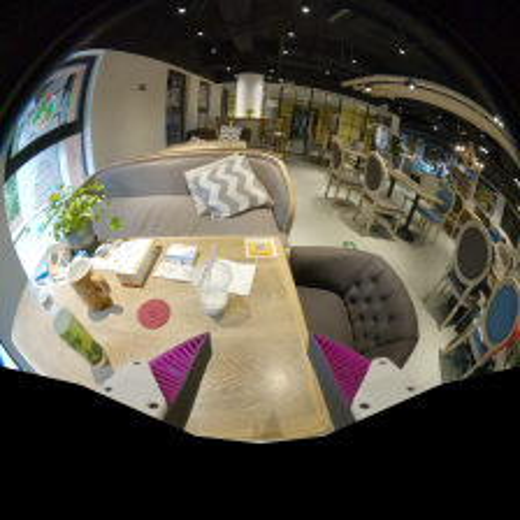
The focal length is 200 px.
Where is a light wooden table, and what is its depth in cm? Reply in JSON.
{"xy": [244, 360], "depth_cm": 37.2}
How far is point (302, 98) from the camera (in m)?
4.46
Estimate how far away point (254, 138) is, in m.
4.03
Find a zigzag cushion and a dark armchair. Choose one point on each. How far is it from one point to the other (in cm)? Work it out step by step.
Zigzag cushion: at (226, 186), depth ≈ 120.0 cm
Dark armchair: at (354, 295), depth ≈ 79.3 cm
Offset in the image plane ≈ 86.3 cm
Depth offset = 120.0 - 79.3 = 40.7 cm
Total distance = √(offset in the image plane² + depth offset²) = √(86.3² + 40.7²) = 95.4 cm
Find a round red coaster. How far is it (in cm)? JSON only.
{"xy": [154, 312], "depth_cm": 43.3}
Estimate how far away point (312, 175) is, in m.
4.01
